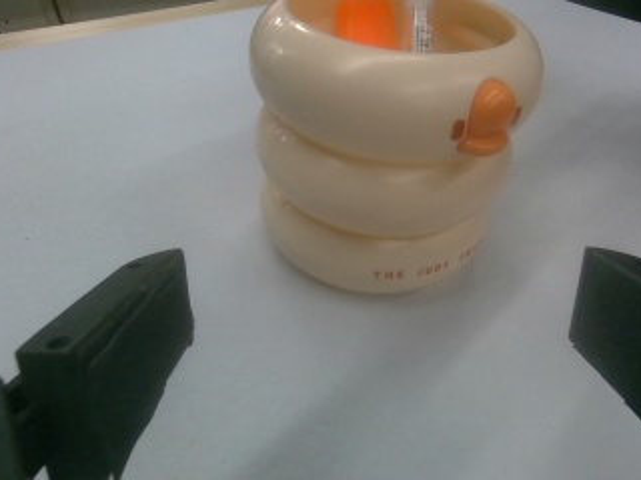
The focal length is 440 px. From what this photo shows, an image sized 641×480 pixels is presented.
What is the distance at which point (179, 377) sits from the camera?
0.511 ft

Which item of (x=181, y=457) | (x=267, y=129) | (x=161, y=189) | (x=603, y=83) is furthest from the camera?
(x=603, y=83)

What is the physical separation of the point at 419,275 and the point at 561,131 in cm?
20.2

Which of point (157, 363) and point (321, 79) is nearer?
point (157, 363)

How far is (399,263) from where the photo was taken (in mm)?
159

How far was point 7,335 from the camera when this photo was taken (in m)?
0.166

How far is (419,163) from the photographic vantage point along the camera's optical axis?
0.436ft

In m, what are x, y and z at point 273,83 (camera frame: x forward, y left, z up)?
(0.134, 0.014, 0.048)

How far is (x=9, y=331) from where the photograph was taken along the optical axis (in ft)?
0.548

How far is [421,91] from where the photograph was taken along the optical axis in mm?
116

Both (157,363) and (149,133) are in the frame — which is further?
(149,133)

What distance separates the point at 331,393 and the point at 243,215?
102 mm

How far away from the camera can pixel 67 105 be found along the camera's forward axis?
286mm

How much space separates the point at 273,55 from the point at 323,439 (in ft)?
0.402

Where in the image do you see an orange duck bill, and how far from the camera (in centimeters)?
(491, 117), 11.8 centimeters

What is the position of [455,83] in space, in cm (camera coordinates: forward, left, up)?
(11.6, -3.7, 4.3)

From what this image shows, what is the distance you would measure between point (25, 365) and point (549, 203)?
24.4cm

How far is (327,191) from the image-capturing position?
0.146 metres
